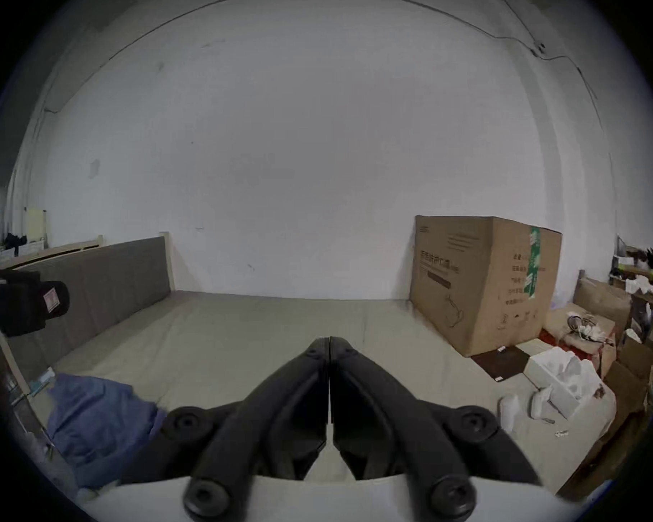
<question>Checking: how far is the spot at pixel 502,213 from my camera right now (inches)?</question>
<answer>about 40.8 inches</answer>
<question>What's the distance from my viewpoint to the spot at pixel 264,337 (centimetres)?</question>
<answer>about 70.8 centimetres</answer>
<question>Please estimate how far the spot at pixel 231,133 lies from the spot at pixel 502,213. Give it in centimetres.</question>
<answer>about 181.0 centimetres</answer>
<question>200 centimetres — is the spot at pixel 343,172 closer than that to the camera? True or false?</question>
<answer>true</answer>
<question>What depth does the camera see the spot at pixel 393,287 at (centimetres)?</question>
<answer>about 114.0 centimetres</answer>
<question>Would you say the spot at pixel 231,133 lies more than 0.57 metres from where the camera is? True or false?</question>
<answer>true</answer>
